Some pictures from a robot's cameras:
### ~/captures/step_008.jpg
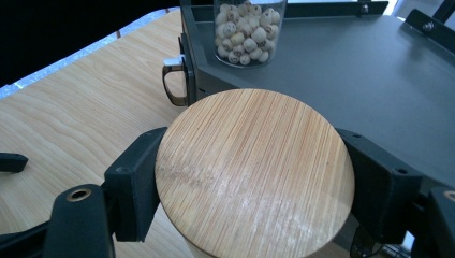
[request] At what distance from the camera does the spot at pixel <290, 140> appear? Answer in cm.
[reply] 7.3
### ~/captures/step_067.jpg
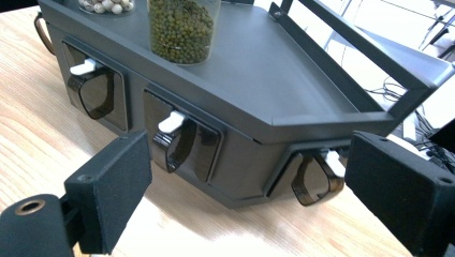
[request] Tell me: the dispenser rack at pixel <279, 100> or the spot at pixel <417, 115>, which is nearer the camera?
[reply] dispenser rack at pixel <279, 100>
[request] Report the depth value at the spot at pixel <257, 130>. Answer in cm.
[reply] 17.1
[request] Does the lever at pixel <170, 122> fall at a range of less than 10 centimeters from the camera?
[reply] No.
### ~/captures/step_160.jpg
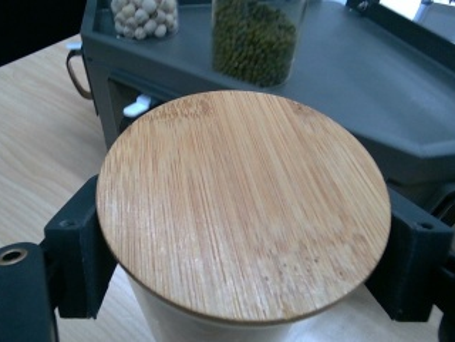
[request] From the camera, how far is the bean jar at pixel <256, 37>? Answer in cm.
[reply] 20.2
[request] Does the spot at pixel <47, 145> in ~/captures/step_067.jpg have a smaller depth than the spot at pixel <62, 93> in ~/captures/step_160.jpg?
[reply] Yes.
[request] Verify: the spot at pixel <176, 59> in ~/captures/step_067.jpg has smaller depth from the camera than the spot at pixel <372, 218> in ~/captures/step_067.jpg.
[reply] Yes.
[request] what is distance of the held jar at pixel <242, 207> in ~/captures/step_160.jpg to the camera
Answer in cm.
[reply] 5.8
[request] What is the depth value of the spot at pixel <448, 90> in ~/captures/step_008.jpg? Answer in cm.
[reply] 22.0
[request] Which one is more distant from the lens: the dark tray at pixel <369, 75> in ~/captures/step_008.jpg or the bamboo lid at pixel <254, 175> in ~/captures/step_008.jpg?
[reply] dark tray
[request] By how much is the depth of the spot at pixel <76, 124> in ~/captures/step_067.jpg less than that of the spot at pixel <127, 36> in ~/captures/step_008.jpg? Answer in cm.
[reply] 16.4
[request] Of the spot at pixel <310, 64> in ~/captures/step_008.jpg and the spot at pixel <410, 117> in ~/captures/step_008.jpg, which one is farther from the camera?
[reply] spot at pixel <310, 64> in ~/captures/step_008.jpg
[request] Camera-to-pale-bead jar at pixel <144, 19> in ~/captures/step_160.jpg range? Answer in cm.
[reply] 26.3
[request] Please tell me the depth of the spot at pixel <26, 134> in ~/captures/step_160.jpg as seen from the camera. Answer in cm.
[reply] 36.7
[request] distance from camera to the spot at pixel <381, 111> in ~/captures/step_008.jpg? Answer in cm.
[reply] 19.6
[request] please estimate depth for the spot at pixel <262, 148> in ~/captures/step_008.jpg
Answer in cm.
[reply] 7.1
